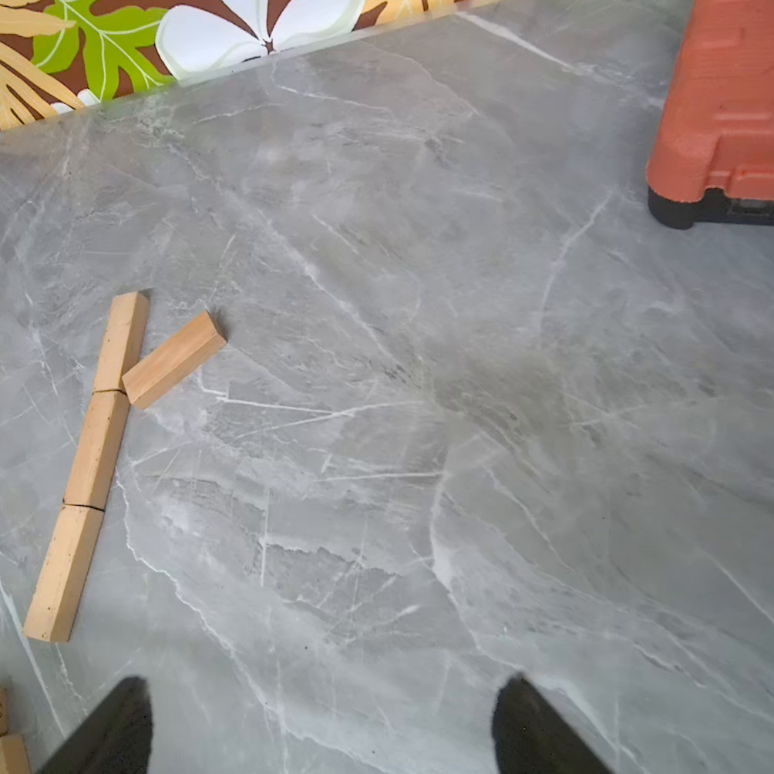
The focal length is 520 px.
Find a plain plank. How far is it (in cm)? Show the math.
Pixel: (195, 343)
Opposite edges: (129, 396), (216, 327)
Size in pixels = sqrt((216 - 129)**2 + (396 - 327)**2) = 111 px
Real size ~ 7.5 cm
Distance = focal length * real size / size in pixels = 520 * 7.5 / 111 = 35.1 cm
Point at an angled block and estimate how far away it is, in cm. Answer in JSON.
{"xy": [77, 530], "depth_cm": 32.8}
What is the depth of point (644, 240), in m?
0.270
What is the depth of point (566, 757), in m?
0.073
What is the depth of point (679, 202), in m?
0.242
